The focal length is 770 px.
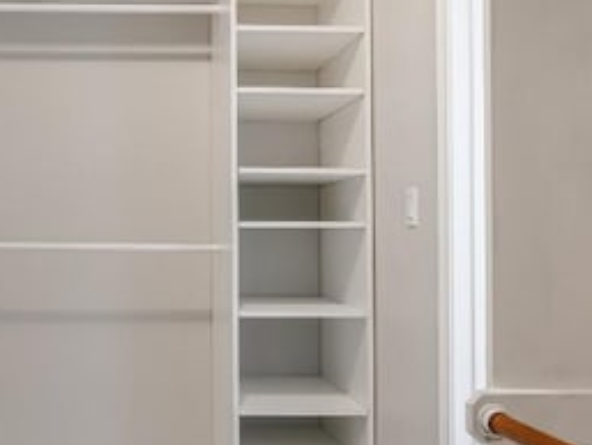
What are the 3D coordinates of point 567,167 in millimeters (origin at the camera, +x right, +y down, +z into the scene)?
(371, -78, 1193)

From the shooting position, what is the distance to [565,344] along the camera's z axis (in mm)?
1197

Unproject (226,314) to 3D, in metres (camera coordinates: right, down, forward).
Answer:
(-0.22, 0.28, 2.36)

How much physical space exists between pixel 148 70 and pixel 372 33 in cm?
87

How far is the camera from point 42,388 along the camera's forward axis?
277 centimetres

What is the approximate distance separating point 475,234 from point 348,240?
687mm

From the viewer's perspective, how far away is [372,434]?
2.45 metres

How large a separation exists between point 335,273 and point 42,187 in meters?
1.13

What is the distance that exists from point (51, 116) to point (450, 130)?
1523 millimetres

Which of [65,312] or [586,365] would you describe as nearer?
[586,365]

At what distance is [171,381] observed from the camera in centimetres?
288

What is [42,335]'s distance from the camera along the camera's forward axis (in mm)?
2776

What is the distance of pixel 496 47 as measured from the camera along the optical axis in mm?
1163

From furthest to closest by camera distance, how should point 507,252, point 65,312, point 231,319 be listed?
point 65,312 → point 231,319 → point 507,252

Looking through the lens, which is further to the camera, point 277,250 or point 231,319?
point 277,250

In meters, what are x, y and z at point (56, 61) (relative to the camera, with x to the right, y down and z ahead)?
(-0.91, -0.61, 2.79)

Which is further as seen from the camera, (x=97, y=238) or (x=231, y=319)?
(x=97, y=238)

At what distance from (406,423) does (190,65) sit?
1.51 m

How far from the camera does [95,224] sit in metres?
2.83

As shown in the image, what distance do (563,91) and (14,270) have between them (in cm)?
215

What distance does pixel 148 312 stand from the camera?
287cm

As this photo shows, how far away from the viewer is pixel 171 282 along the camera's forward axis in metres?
2.89

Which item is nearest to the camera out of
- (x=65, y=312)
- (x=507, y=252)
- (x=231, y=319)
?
(x=507, y=252)
